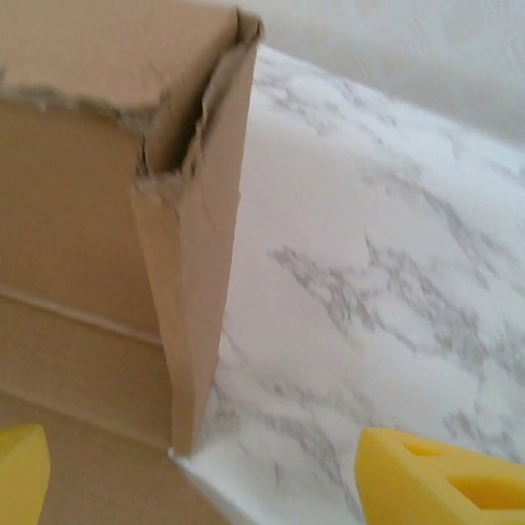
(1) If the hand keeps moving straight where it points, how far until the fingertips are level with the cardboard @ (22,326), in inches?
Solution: Still 4.9 in.
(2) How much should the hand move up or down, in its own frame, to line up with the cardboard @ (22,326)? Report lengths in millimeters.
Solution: It's 45 mm down.
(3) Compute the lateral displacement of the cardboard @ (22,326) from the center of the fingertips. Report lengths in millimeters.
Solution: Just about 92 mm to the left.
